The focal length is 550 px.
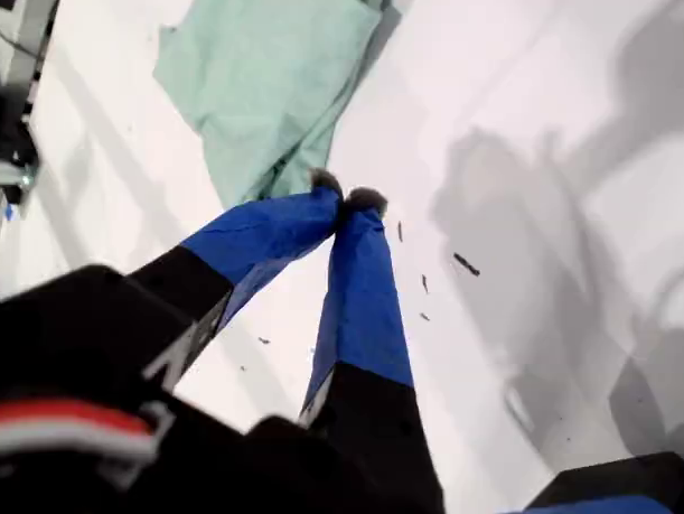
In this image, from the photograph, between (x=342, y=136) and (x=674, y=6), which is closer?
(x=674, y=6)

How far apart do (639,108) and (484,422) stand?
0.150 meters

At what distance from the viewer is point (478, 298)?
258 mm

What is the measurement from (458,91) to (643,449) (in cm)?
17.1

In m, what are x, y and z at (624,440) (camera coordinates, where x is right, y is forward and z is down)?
(0.111, 0.218, 0.072)

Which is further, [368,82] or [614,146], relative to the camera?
[368,82]

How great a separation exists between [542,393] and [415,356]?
0.067 meters

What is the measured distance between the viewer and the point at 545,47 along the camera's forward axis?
0.760 ft

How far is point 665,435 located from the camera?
0.208 m

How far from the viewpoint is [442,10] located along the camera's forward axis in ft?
0.869

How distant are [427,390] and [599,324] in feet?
0.308

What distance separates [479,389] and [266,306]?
0.165 metres

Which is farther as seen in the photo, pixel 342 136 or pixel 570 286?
pixel 342 136

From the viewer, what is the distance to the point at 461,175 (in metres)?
0.262

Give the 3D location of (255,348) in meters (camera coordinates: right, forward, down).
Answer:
(-0.060, 0.380, 0.064)

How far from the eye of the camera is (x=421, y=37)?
0.274 m

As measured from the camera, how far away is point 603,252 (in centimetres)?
22.0

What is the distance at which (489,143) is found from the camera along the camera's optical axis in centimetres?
25.2

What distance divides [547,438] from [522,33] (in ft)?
0.574

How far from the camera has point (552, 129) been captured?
23.1 centimetres

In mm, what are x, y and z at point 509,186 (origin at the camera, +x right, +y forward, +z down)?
(75, 245, -31)
